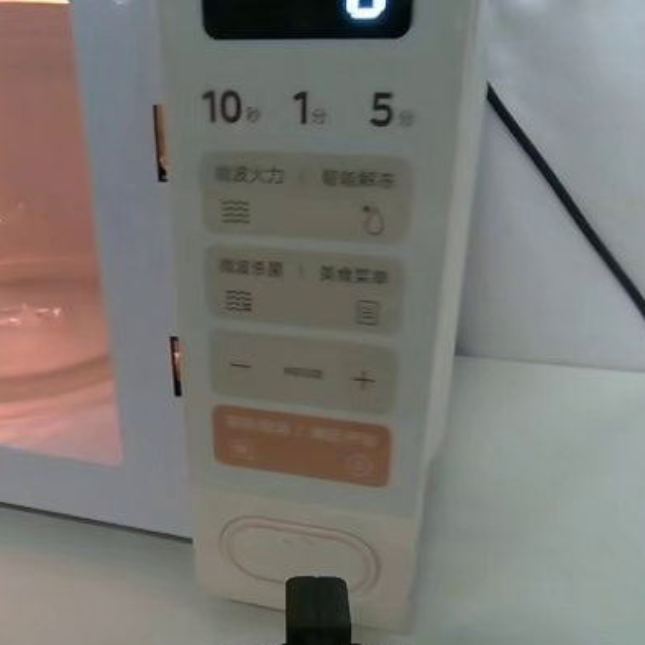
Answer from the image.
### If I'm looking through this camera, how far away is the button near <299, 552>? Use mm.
232 mm

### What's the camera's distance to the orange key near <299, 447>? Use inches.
8.3 in

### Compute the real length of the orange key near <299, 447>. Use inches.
2.3 in

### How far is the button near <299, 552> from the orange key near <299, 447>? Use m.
0.045 m

